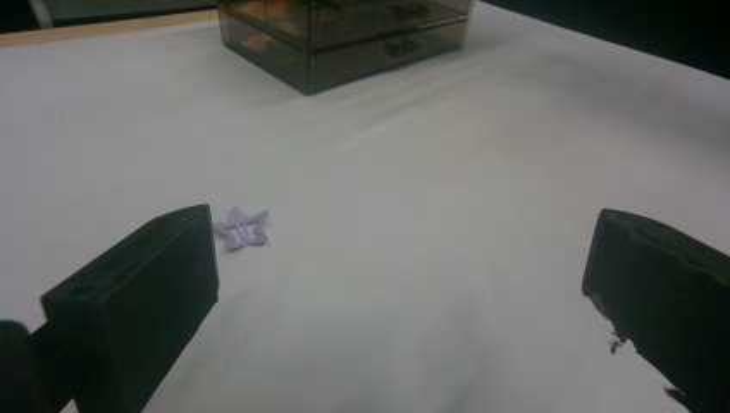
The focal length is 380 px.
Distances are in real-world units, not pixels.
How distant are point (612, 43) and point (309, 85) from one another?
18.80 inches

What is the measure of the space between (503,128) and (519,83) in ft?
0.343

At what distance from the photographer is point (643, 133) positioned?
0.328 meters

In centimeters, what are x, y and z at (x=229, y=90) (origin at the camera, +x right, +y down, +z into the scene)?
(-10.9, -9.4, 30.0)

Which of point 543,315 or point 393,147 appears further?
point 393,147

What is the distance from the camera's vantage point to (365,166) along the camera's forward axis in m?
0.246

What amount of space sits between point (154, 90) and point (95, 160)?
0.303 feet

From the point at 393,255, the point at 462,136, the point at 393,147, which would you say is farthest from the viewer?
the point at 462,136

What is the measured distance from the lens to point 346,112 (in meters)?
0.294

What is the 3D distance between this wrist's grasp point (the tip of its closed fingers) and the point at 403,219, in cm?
9.9

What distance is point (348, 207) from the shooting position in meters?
0.214

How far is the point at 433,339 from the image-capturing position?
159 millimetres

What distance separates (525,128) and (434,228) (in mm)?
159

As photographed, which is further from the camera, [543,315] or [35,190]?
[35,190]

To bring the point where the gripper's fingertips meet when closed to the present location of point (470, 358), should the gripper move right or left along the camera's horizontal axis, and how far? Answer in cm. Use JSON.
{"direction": "right", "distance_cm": 3.4}

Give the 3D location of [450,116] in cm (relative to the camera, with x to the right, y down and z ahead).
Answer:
(7.1, -7.5, 31.0)

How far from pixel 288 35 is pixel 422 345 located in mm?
249

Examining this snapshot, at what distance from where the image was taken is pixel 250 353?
5.74 inches

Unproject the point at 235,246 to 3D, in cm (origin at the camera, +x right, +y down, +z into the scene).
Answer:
(-6.4, 2.0, 18.3)

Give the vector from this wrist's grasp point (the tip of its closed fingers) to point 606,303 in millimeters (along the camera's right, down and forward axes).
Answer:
(42, 13, -34)

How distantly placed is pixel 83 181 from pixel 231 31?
8.15 inches

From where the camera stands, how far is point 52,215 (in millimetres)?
185

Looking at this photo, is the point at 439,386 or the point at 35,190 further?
the point at 35,190

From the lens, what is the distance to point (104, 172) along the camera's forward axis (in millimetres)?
212

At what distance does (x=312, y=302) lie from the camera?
16.6cm

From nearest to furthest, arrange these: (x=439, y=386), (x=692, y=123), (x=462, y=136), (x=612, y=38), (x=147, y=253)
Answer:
(x=147, y=253) < (x=439, y=386) < (x=462, y=136) < (x=692, y=123) < (x=612, y=38)

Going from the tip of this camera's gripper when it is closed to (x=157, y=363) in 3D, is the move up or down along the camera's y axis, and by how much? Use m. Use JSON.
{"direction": "down", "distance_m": 0.020}
